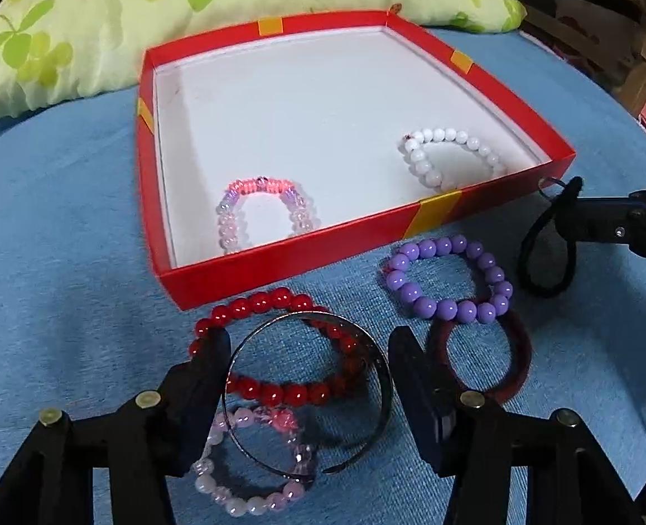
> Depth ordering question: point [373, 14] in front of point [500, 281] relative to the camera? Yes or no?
no
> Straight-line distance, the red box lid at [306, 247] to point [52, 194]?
roughly 19.6 cm
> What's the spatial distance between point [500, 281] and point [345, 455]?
roughly 10.4 cm
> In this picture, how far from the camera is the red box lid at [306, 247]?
roughly 14.0 cm
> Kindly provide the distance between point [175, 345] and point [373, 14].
roughly 37.2 cm
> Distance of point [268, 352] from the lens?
roughly 13.9 cm
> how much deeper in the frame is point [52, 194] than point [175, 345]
roughly 4.7 cm
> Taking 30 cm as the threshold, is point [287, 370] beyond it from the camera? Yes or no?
no
